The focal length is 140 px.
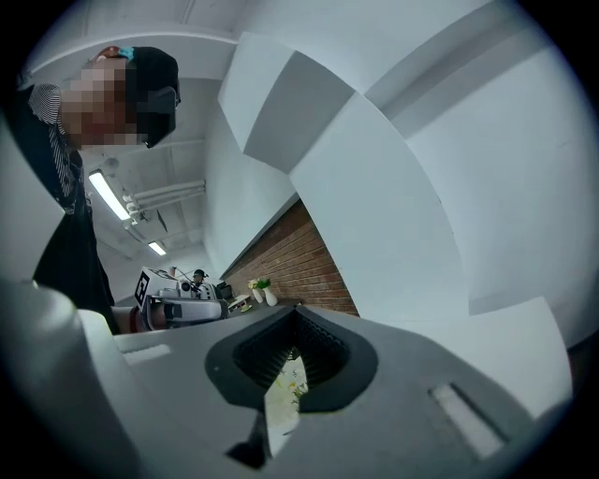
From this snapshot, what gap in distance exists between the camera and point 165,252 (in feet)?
12.121

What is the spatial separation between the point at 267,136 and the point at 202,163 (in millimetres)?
2236

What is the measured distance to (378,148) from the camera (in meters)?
0.317

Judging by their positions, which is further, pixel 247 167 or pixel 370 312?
pixel 247 167

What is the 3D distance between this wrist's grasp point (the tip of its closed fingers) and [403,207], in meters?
0.393

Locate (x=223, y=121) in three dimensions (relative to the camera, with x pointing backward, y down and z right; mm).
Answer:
(-1022, -1103, -694)

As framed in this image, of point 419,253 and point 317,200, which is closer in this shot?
point 419,253

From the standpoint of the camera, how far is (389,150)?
299 millimetres

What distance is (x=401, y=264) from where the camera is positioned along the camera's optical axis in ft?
1.219

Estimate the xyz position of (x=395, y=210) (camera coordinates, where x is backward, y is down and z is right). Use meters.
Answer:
(-0.344, -0.077, 0.276)

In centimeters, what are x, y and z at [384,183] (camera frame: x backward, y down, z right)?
(-34.3, -15.0, 24.4)

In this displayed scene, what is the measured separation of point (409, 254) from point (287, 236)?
2.754ft

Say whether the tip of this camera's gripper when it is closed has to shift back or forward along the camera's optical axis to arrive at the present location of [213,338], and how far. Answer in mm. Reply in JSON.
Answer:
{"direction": "back", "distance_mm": 53}

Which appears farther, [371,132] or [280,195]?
[280,195]

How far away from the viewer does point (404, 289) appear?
0.381m

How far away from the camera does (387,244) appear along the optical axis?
1.277 ft

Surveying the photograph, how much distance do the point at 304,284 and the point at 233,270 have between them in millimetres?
2408

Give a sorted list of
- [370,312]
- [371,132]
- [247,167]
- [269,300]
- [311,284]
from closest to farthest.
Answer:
[371,132] < [370,312] < [247,167] < [311,284] < [269,300]

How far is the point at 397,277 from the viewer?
1.286 ft

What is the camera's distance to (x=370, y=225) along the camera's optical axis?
1.362 ft

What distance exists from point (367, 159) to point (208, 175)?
2203 millimetres

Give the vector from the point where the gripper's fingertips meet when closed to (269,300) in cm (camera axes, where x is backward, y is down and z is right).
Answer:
(-129.3, 61.3, -28.2)

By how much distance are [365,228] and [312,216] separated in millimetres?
228

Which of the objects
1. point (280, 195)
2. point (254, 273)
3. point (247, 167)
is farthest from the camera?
point (254, 273)

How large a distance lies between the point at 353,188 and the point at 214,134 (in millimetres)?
1699

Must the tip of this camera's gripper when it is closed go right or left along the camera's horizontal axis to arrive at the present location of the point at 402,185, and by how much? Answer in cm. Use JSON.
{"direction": "right", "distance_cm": 28.7}

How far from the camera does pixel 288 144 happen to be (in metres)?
0.473
